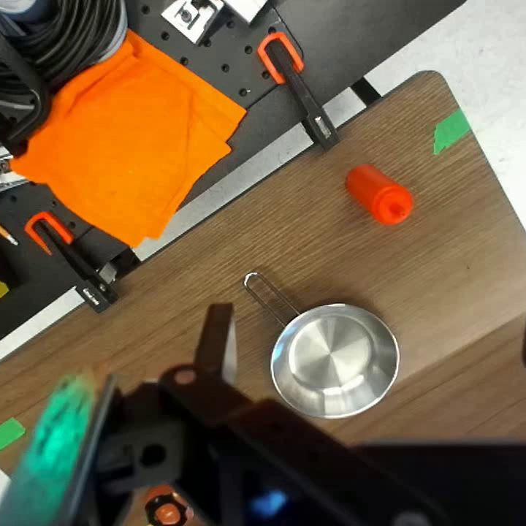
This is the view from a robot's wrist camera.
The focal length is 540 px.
need width of the red squeeze bottle at pixel x=382, y=196
=> 3.2 centimetres
